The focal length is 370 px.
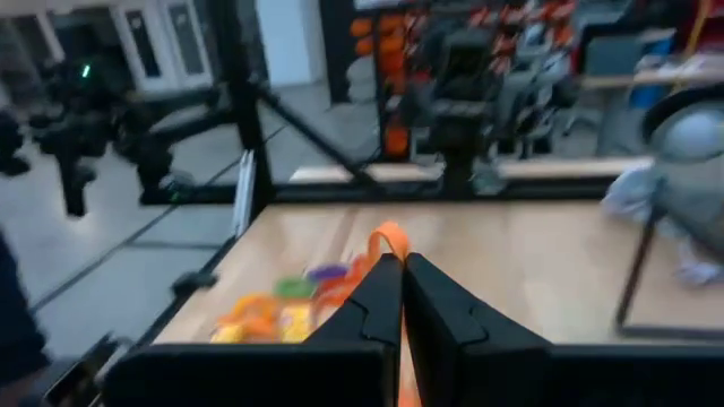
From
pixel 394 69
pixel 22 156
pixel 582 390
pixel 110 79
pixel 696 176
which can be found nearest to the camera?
pixel 582 390

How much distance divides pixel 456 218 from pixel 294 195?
30.5 cm

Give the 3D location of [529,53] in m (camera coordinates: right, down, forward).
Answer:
(0.872, -0.793, 1.902)

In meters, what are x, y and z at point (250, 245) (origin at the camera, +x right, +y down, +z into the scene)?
(-0.180, 0.065, 0.582)

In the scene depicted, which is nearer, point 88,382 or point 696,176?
point 88,382

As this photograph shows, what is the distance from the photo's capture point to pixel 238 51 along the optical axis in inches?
23.13

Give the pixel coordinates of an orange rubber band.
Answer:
(390, 242)

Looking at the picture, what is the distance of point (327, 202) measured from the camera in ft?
2.261

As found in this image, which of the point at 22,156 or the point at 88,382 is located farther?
the point at 22,156

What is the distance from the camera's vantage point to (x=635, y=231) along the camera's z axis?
1.671ft

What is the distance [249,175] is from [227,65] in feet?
0.614

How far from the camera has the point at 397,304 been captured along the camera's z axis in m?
0.073

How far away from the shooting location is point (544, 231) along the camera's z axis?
0.534 meters

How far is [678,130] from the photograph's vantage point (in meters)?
0.455

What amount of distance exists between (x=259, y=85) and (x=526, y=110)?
41.7 cm

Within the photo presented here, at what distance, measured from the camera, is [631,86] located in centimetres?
181.0

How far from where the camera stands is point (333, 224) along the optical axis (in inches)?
24.36

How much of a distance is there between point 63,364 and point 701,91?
0.755 m
